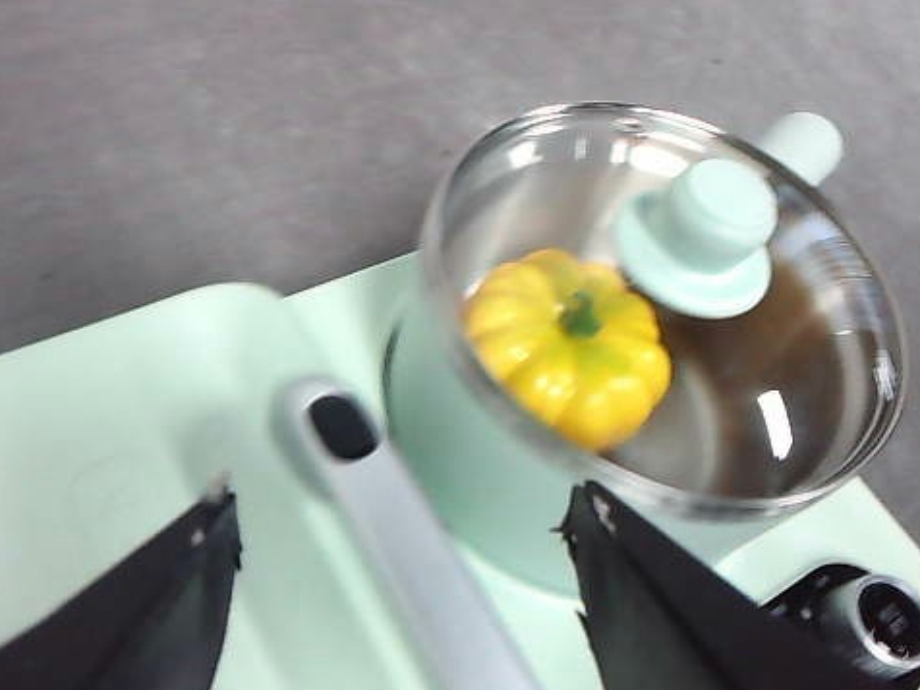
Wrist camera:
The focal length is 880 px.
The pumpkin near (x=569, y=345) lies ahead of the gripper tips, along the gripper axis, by 0.17 metres.
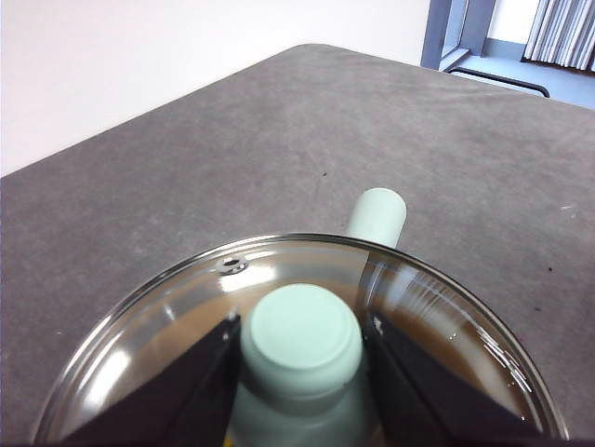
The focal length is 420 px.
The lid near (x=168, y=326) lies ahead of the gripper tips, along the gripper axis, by 0.01 metres.
